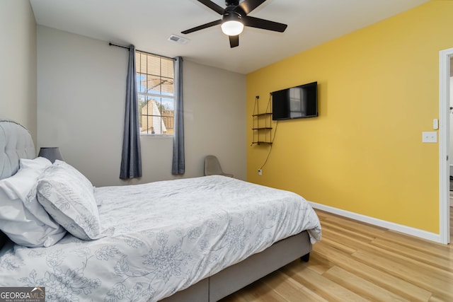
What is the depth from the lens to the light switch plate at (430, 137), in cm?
244.9
